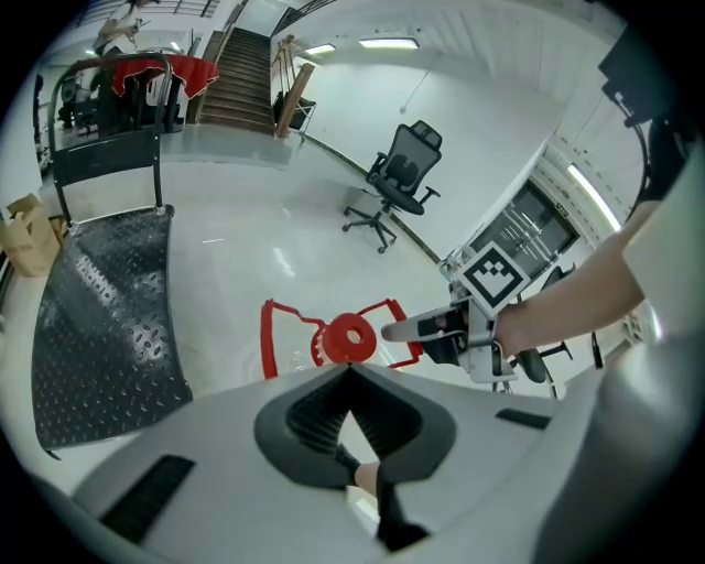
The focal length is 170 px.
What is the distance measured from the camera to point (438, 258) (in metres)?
2.139

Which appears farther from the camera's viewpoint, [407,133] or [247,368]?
[407,133]

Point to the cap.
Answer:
(350, 339)

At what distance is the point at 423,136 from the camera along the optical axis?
122.0 cm

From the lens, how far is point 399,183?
1.486m

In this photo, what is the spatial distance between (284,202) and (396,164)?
110.4 cm

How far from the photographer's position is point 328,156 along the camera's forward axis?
240.3 centimetres

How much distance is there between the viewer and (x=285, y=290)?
2.670 feet

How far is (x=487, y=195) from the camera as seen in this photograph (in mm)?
1526

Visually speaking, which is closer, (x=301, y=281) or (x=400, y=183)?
(x=301, y=281)

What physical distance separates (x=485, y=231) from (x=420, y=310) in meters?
3.960

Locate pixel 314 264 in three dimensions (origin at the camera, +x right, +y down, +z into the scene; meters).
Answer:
(-0.224, -0.109, 1.027)

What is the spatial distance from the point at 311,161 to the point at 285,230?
1220mm

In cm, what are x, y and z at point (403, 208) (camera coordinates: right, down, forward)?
(43.3, -59.7, 124.9)

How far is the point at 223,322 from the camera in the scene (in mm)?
566

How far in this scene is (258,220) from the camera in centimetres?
101.9

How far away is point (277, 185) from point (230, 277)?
86.2 centimetres

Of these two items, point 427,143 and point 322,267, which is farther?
point 427,143
